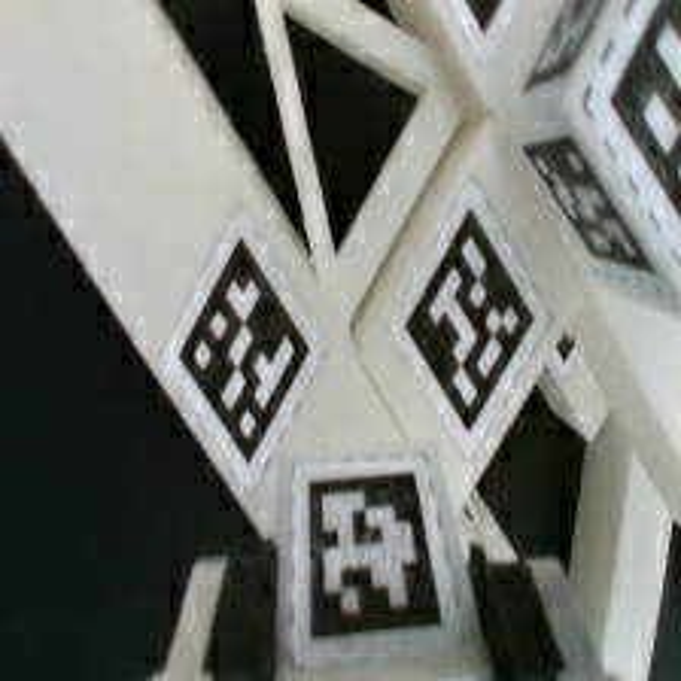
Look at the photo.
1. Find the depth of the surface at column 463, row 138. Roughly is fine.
The surface at column 463, row 138 sits about 10 centimeters away.
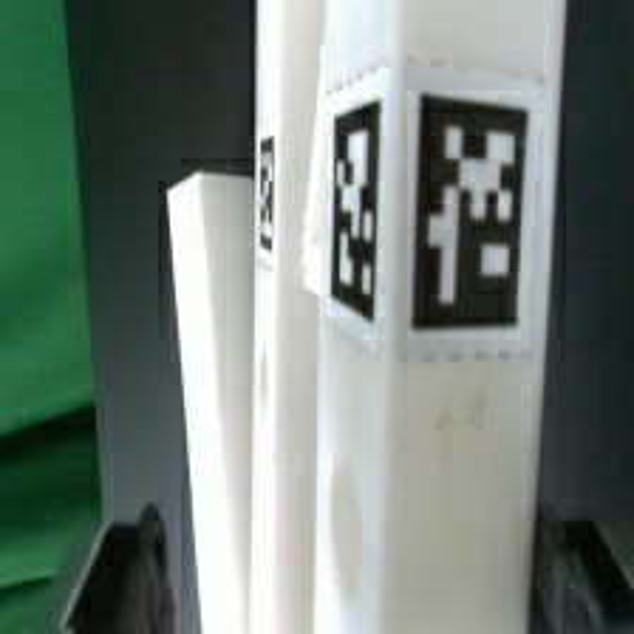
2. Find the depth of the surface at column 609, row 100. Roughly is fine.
The surface at column 609, row 100 sits about 11 centimeters away.
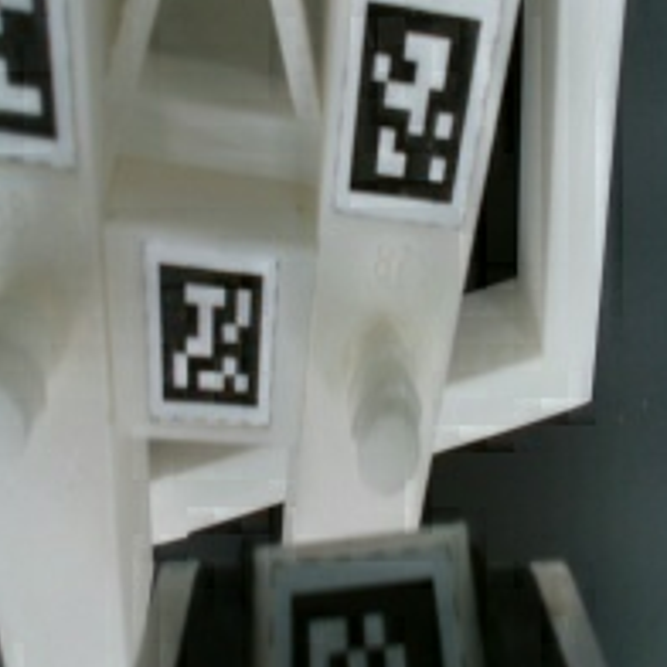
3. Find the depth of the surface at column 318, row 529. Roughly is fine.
The surface at column 318, row 529 sits about 13 centimeters away.
